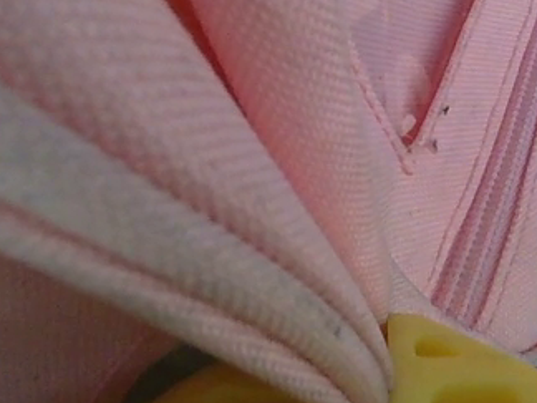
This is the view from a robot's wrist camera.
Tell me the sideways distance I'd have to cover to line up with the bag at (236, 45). left by 0.015 meters
